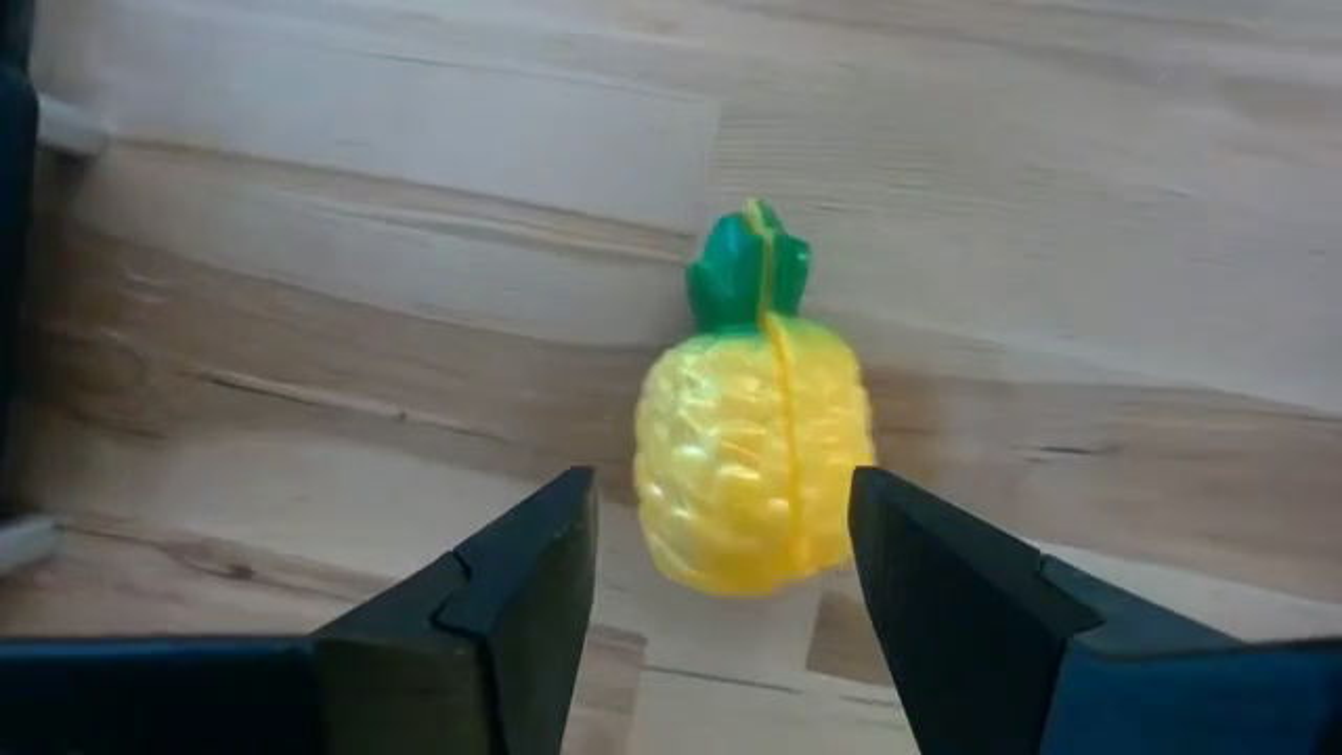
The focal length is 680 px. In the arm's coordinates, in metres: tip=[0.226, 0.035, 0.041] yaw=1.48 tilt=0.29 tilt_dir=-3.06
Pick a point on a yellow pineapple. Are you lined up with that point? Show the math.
Yellow pineapple: at (755, 456)
Where the gripper would land: (737, 487)
Error right in the image ≈ 0.004 m
Error up in the image ≈ 0.005 m
Image right, in the arm's axes = (cos(yaw), sin(yaw)) = (cos(1.48), sin(1.48)) = (0.091, 0.996)
Image up, in the arm's axes = (-sin(yaw), cos(yaw)) = (-0.996, 0.091)
Move = error right × image right + error up × image up = 0.004 × (0.091, 0.996) + 0.005 × (-0.996, 0.091) = (-0.005, 0.004) m
Target = tip + move = (0.226, 0.035) + (-0.005, 0.004) = (0.221, 0.039) m
Distance to move = √((-0.005)² + 0.004²) = 0.006 m
Lined up (within 0.02 m)? 0.006 < 0.02, so yes
